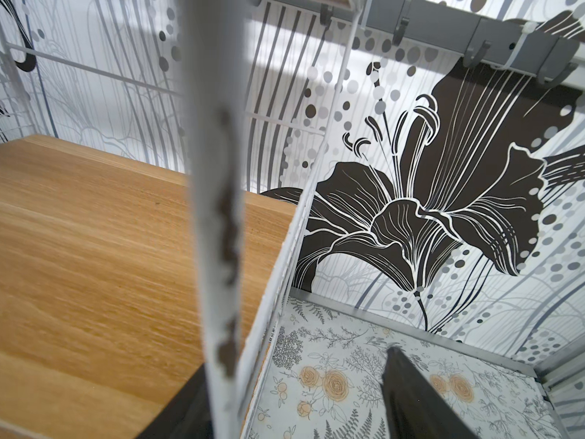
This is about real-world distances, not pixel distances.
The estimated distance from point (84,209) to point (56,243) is 36 mm.
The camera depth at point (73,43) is 366 mm.
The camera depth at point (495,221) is 341 mm.
